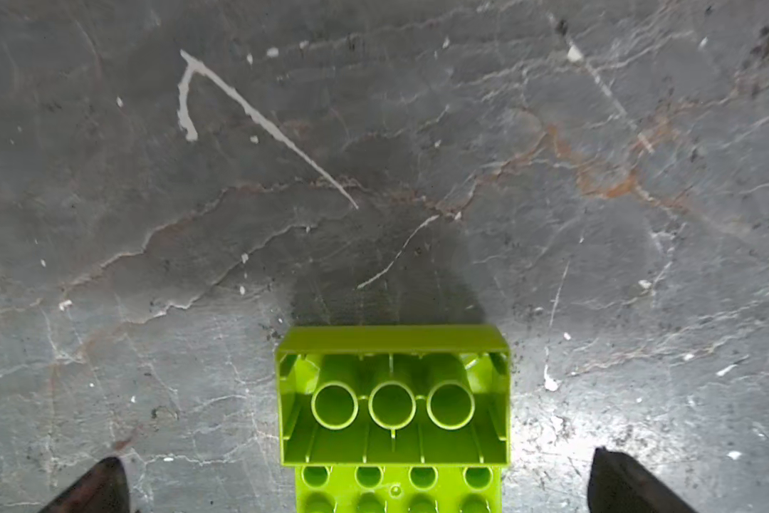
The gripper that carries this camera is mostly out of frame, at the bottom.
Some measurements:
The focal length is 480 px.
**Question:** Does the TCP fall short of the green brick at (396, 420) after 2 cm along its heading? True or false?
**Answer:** true

